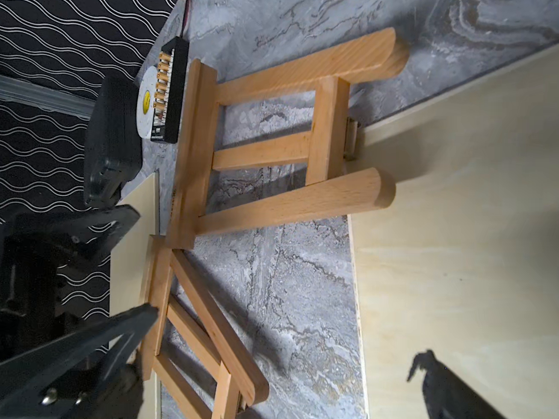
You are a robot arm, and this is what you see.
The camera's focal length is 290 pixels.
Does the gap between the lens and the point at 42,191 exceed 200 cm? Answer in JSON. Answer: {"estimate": false}
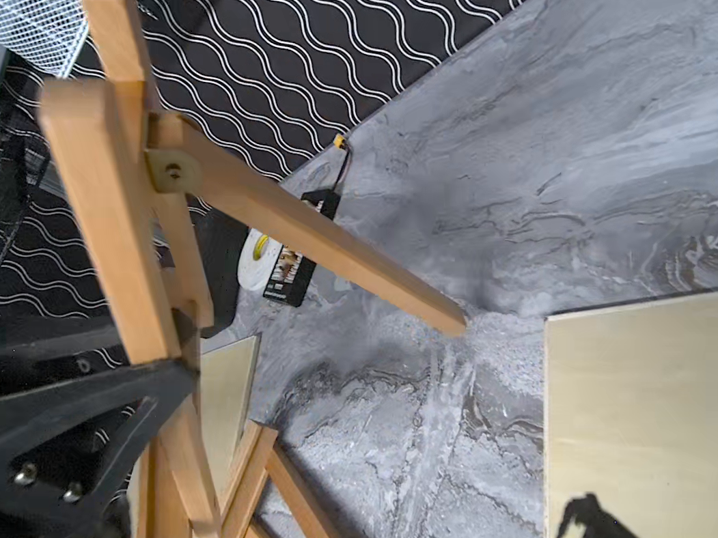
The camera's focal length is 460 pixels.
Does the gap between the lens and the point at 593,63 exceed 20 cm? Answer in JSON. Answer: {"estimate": true}
